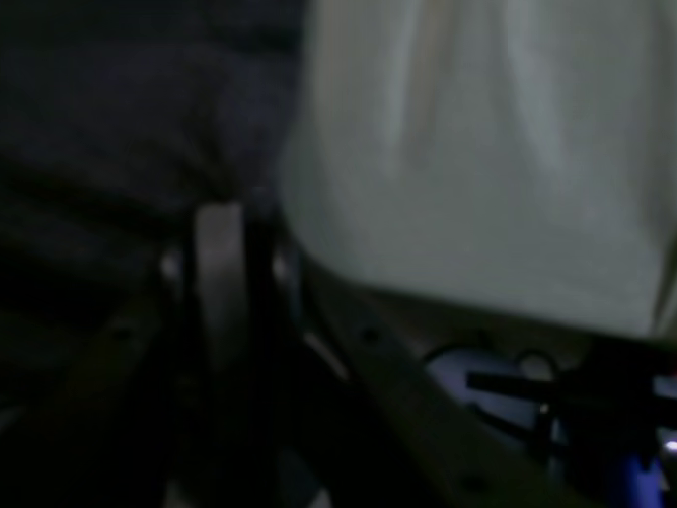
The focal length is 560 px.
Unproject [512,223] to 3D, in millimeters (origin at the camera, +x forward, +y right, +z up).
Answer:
(223, 64, 11)

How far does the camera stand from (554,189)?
22.8 centimetres

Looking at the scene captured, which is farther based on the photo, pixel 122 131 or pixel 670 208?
pixel 670 208

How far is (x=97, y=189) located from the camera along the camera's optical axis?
0.178 metres

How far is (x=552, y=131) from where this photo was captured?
23.0cm

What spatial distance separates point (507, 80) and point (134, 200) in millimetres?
148

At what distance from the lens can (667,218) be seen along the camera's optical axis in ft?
0.766

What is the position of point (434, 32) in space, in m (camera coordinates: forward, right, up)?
(0.226, 0.035, 0.084)

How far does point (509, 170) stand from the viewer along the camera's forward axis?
225 millimetres

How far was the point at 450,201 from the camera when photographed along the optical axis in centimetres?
22.0

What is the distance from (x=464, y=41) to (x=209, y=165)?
110 millimetres

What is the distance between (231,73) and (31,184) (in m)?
0.079

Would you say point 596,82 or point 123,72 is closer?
point 123,72

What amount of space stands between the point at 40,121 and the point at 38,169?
17 millimetres

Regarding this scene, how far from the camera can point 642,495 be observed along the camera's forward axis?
0.888ft

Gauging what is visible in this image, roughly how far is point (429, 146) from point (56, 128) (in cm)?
13.5

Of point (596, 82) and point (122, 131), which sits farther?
point (596, 82)

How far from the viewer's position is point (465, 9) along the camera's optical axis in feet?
0.753

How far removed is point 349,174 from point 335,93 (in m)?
0.031

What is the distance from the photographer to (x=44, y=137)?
6.93 inches

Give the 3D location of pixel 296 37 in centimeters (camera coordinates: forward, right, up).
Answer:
(21.1, -1.7, 8.0)
